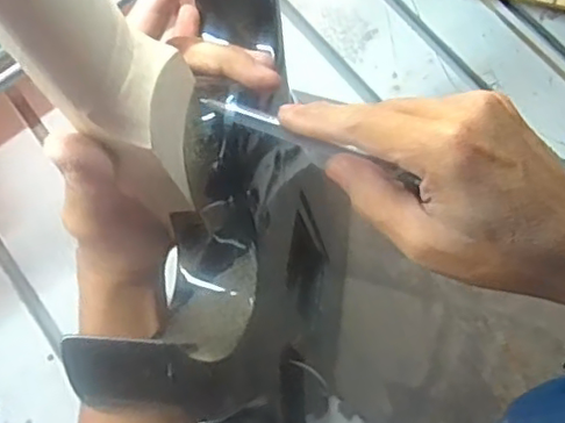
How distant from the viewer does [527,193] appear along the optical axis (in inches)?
10.23

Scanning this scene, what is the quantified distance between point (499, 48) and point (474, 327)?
32.5cm

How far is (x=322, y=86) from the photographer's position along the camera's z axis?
2.458ft

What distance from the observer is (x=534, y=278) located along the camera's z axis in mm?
269

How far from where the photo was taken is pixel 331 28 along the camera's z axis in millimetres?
773

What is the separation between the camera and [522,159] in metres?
0.262

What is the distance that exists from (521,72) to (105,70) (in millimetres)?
550

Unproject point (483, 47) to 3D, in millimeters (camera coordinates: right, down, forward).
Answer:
(234, -192, 715)

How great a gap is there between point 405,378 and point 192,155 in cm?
38.2

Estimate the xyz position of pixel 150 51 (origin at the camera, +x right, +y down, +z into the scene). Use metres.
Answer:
(-0.054, -0.072, 0.308)

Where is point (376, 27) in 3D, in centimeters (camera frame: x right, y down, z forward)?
(11.4, -22.0, 75.7)

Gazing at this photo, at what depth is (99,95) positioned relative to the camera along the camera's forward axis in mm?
284

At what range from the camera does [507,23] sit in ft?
2.348

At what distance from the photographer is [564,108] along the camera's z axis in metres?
0.681

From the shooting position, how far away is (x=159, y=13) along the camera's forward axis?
1.079 feet
